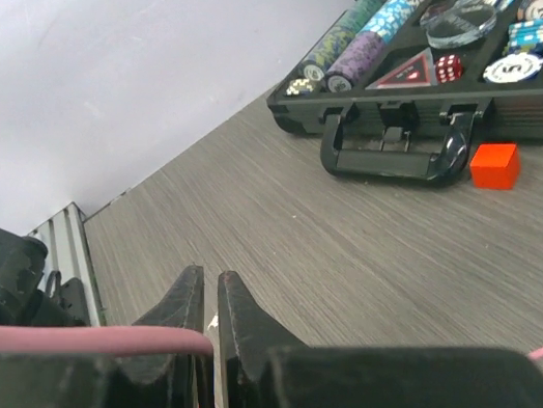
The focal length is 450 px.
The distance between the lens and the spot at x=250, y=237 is 17.5 in.
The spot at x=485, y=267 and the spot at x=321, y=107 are 8.8 in apart.
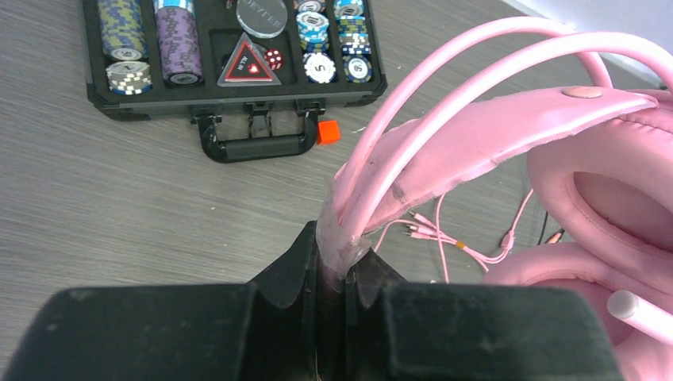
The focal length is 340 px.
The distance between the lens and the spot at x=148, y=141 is 15.4 in.
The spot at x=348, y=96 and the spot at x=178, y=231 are 10.1 in apart.
